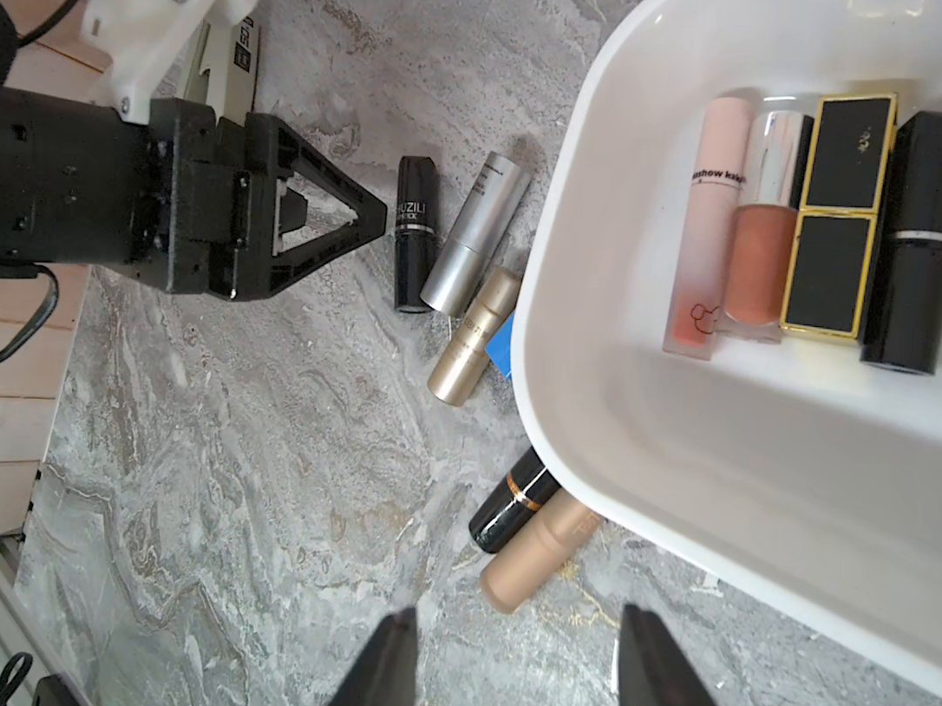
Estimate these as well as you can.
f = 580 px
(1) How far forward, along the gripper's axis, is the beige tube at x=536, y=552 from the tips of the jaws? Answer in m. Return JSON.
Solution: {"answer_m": 0.109}
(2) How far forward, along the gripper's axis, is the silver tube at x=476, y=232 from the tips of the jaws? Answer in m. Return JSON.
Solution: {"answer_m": 0.201}
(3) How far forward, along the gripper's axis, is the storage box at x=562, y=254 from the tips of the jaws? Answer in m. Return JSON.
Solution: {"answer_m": 0.129}
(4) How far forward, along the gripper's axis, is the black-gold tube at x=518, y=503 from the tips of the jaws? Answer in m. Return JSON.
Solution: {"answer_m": 0.124}
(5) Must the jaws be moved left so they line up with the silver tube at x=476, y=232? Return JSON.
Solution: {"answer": true}
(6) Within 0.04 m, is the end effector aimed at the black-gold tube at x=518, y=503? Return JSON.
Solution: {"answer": false}
